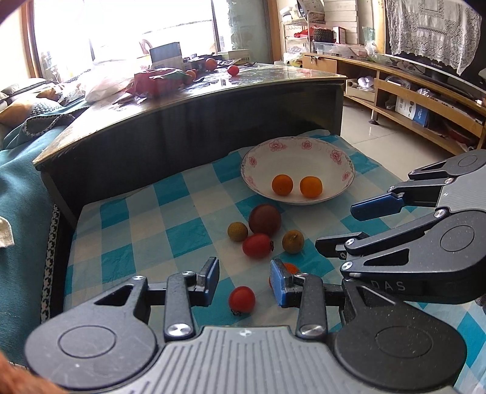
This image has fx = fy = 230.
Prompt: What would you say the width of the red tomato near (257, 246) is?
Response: The red tomato near (257, 246): about 33 millimeters.

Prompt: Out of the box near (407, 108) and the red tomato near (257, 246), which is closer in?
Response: The red tomato is in front.

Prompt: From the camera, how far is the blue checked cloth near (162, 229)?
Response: 310 millimeters or so.

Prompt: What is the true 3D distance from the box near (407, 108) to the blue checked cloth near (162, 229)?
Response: About 1339 millimeters.

